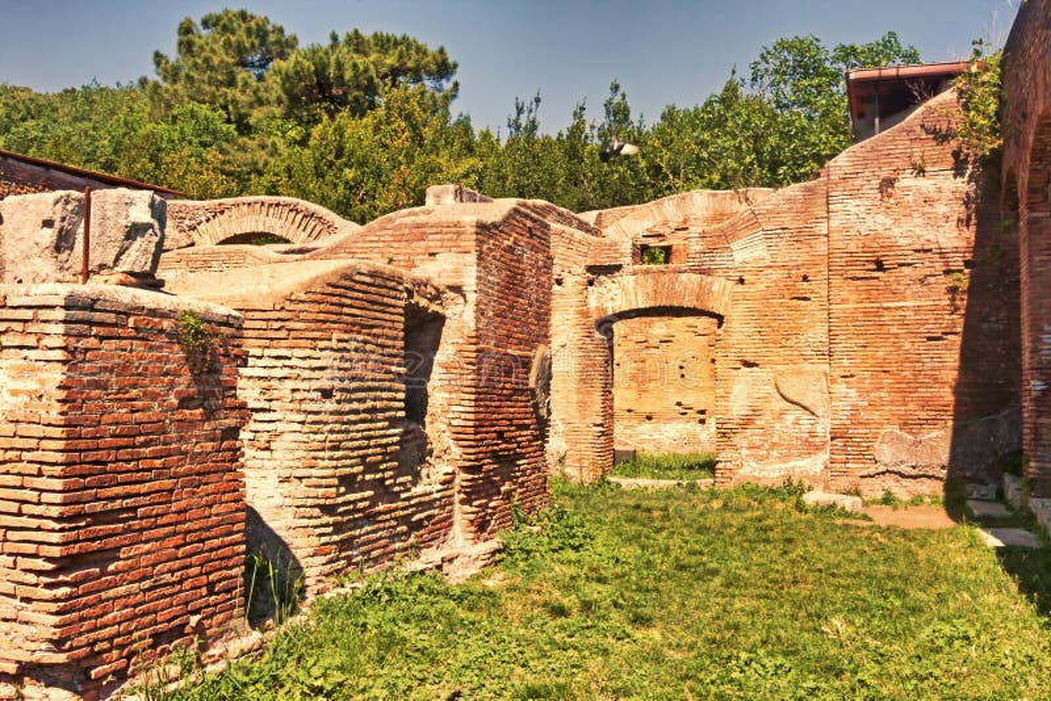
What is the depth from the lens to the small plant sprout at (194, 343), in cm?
459.4
